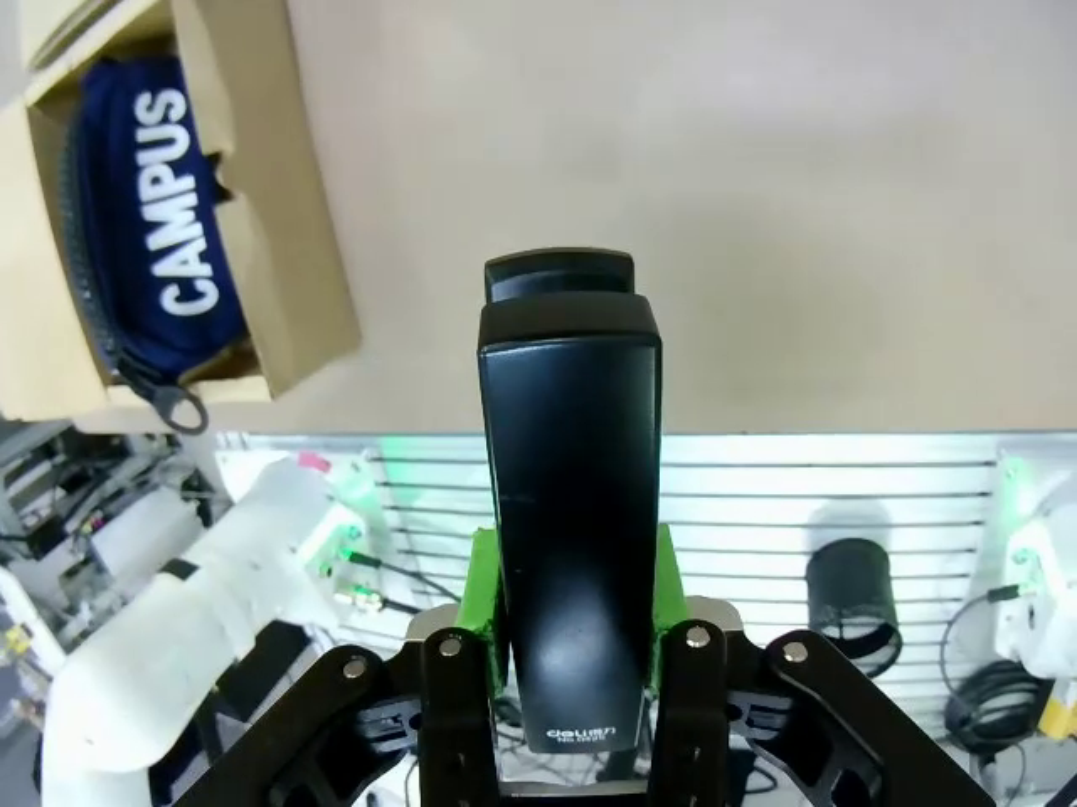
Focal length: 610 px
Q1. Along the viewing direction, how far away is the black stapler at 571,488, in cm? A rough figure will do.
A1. 10

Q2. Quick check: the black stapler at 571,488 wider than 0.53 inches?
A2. Yes.

